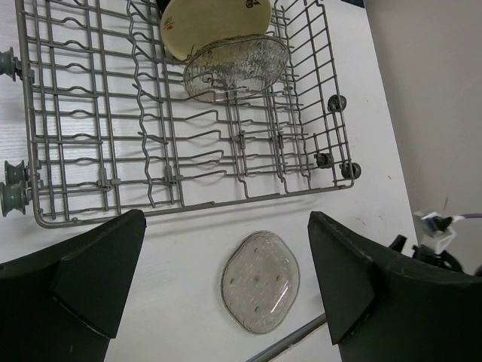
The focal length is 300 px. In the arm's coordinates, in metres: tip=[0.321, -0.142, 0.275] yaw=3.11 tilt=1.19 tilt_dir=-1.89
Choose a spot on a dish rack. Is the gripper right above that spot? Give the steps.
Dish rack: pixel (119, 141)
Spot straight below the gripper: (108, 233)
Error right in the image ≈ 0.001 m
Error up in the image ≈ 0.117 m
Image right, in the arm's axes = (cos(yaw), sin(yaw)) = (cos(3.11), sin(3.11)) = (-1.000, 0.032)
Image up, in the arm's axes = (-sin(yaw), cos(yaw)) = (-0.032, -1.000)
Move = error right × image right + error up × image up = 0.001 × (-1.000, 0.032) + 0.117 × (-0.032, -1.000) = (-0.005, -0.117) m
Goal = tip + move = (0.321, -0.142) + (-0.005, -0.117) = (0.316, -0.259) m
Distance to move = √((-0.005)² + (-0.117)²) = 0.117 m
Lined up (within 0.02 m)? 0.117 ≥ 0.02, so no
